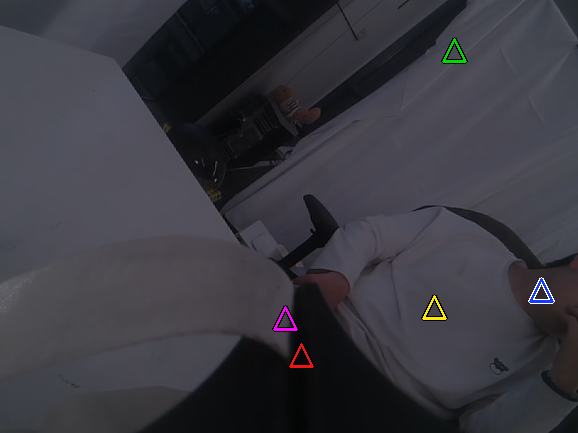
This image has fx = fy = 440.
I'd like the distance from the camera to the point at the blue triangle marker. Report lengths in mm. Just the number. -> 848
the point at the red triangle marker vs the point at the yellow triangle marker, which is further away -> point at the yellow triangle marker
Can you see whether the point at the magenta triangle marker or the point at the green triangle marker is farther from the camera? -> point at the green triangle marker
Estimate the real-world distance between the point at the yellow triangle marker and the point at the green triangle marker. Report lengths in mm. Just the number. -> 1334
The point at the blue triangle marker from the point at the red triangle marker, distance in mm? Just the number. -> 911
